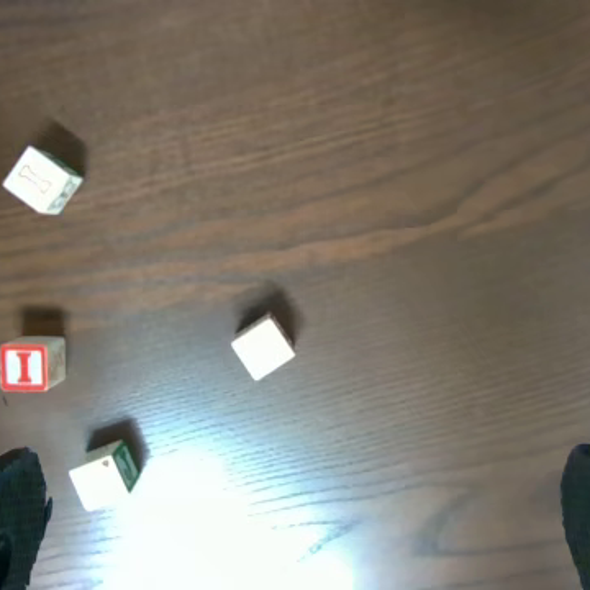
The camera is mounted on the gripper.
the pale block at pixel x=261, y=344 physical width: 3.2 cm
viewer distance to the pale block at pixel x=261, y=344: 33.9 cm
